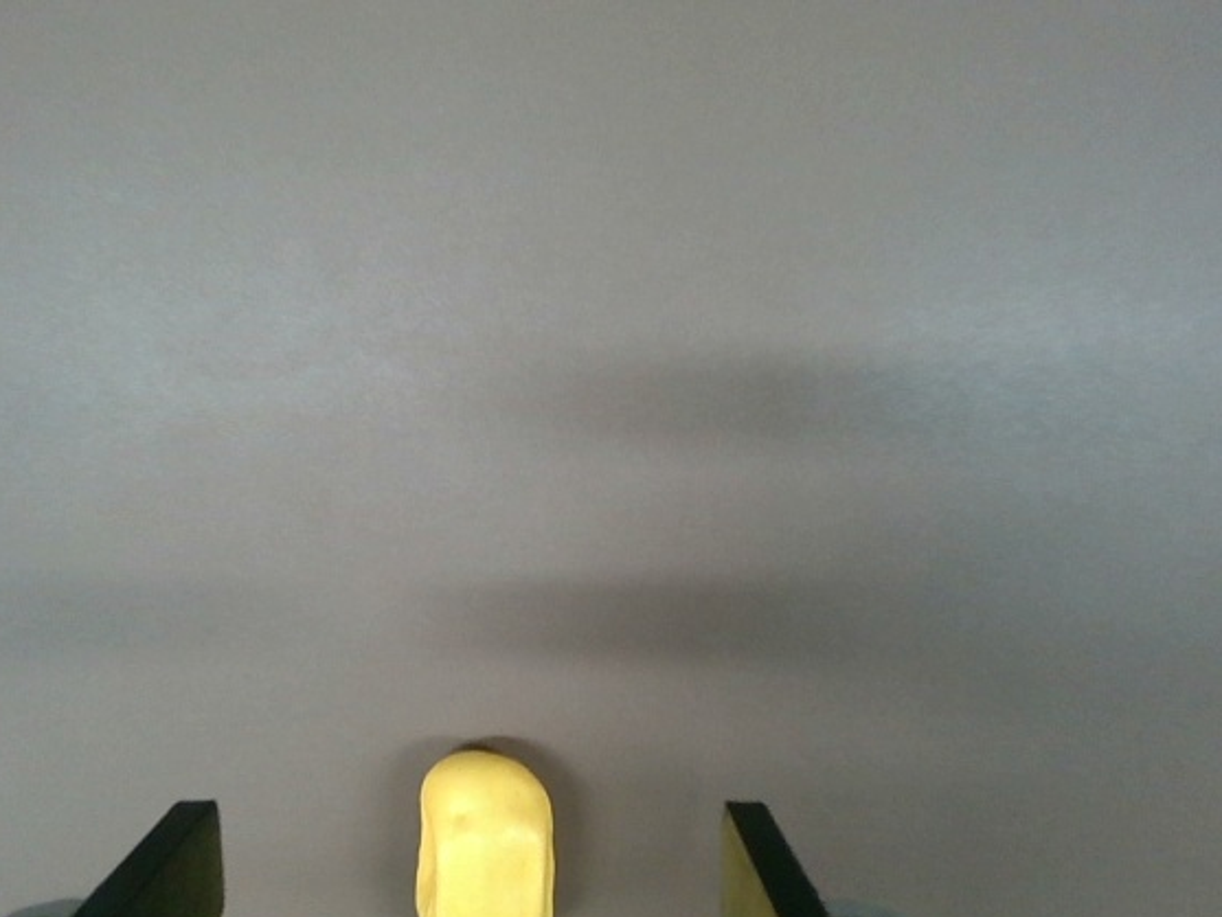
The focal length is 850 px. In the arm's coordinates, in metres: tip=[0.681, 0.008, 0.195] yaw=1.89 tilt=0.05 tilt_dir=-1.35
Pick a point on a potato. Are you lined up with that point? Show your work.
Potato: at (488, 863)
Where the gripper would land: (523, 653)
Error right in the picture: about -0.012 m
Error up in the picture: about -0.070 m
Picture right, in the arm's axes = (cos(yaw), sin(yaw)) = (cos(1.89), sin(1.89)) = (-0.314, 0.949)
Picture up, in the arm's axes = (-sin(yaw), cos(yaw)) = (-0.949, -0.314)
Move = error right * picture right + error up * picture up = -0.012 * (-0.314, 0.949) + (-0.070) * (-0.949, -0.314) = (0.070, 0.011) m
Goal = tip + move = (0.681, 0.008) + (0.070, 0.011) = (0.751, 0.019) m
Distance to move = sqrt(0.070^2 + 0.011^2) = 0.071 m
Lined up (within 0.02 m)? 0.071 >= 0.02, so no
